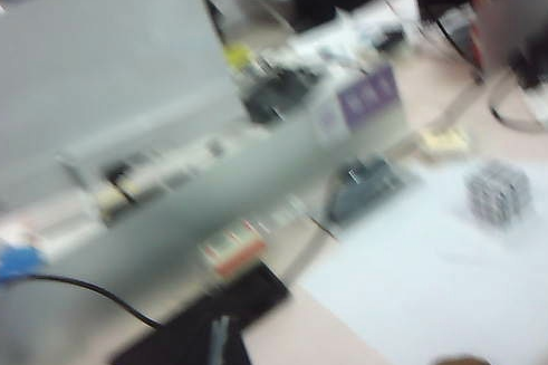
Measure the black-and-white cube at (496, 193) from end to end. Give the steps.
Actual size ~ 9.3 cm
Opposite edges: (487, 227), (505, 163)
Apparent size = sqrt((505 - 487)**2 + (227 - 163)**2) = 66 px
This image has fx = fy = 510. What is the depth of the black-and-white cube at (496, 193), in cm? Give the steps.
Distance from the camera = focal length * actual size / apparent size = 510 * 9.3 / 66 = 71.9 cm
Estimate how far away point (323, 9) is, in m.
2.223
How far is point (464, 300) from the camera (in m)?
0.629
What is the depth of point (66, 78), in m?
0.796
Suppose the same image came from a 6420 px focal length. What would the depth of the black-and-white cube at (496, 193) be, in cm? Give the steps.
Distance from the camera = focal length * actual size / apparent size = 6420 * 9.3 / 66 = 904.6 cm
